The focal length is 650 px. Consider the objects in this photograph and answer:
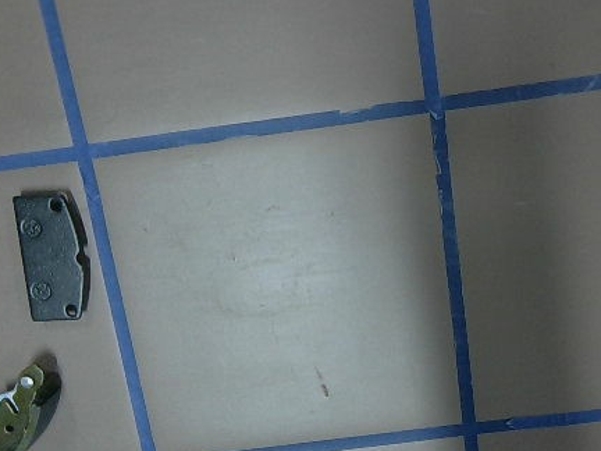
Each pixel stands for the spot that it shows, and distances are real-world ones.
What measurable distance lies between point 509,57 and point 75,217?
31.3 cm

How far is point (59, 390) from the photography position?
489 millimetres

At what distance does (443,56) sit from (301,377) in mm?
247

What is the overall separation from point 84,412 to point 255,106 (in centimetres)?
26.2

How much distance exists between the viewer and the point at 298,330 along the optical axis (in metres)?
0.47

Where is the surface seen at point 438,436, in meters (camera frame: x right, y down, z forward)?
(0.103, 0.158, 0.473)

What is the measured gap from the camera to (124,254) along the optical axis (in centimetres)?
46.7

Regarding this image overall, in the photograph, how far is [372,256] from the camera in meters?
0.45

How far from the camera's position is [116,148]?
0.45 m

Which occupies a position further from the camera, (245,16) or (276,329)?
(276,329)

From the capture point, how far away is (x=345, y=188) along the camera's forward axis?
0.44 meters

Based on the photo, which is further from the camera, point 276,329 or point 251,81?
point 276,329

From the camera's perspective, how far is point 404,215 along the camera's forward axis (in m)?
0.44

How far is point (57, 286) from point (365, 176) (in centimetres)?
22.7

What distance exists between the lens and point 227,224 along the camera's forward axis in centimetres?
45.5

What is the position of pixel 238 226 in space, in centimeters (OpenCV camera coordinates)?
(-4.3, 0.1, 45.5)

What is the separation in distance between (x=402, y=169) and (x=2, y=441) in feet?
1.14

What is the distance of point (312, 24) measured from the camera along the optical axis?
422 millimetres

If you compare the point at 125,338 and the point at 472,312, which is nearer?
the point at 472,312

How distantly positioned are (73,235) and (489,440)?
0.33m

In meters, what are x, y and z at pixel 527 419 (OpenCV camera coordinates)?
(0.168, 0.144, 0.463)
